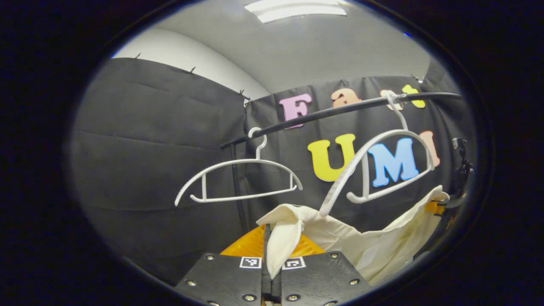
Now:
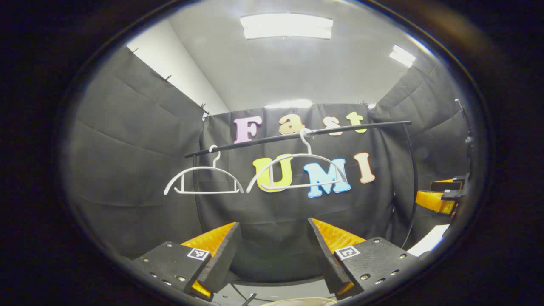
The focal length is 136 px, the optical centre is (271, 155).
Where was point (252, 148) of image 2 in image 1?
[305, 130]
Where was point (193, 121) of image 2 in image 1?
[234, 108]
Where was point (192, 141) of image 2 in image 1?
[235, 129]
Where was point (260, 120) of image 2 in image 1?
[309, 98]
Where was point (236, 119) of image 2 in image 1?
[281, 100]
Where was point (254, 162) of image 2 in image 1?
[309, 146]
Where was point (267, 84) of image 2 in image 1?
[305, 64]
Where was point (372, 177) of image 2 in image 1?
[438, 161]
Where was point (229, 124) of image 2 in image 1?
[275, 106]
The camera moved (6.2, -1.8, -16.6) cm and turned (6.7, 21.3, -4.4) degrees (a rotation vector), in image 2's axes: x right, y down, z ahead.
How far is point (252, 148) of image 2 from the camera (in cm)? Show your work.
In image 1: (305, 130)
Lens distortion: small
With the camera's turn undone = (305, 130) rotated by (-6.7, -21.3, 4.4) degrees = (255, 147)
Parallax in x = 255 − 252 = 3 px, too small to triangulate
Depth ≈ 117.1 cm
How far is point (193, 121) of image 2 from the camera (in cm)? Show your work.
In image 1: (234, 108)
Lens distortion: too large to triangulate
Depth ≈ 119.3 cm
